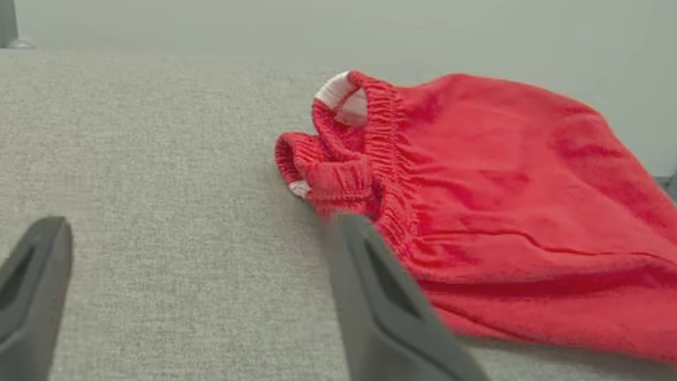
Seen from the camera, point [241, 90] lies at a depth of 417 mm.
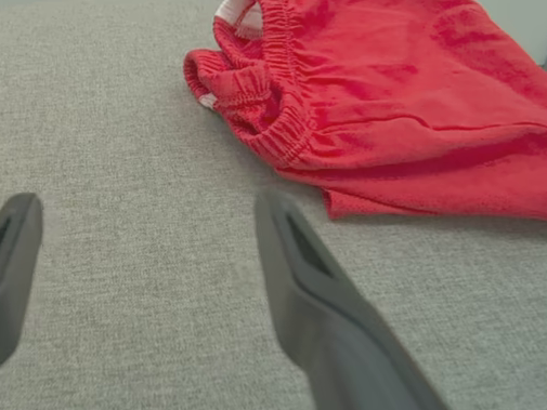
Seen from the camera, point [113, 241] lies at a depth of 221 mm.
